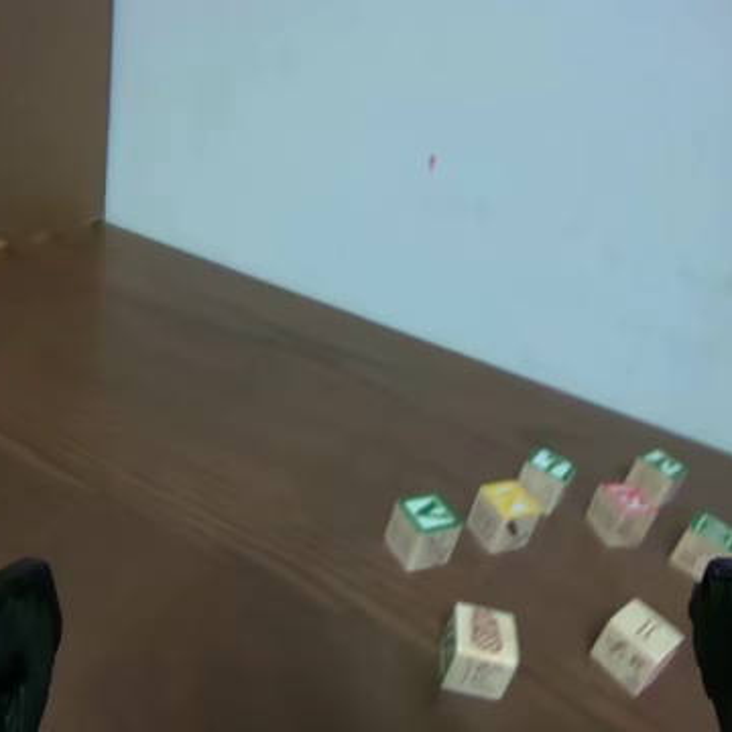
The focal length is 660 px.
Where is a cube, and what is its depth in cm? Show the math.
Location: (639, 639)
Opposite edges: (611, 674), (660, 617)
Span in pixels = sqrt((660 - 611)**2 + (674 - 617)**2) = 75 px
True span ~ 3.9 cm
Distance from the camera = focal length * true span / span in pixels = 660 * 3.9 / 75 = 34.3 cm
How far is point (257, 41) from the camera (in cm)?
61.3
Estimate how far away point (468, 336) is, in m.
0.647
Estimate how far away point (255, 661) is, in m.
0.310
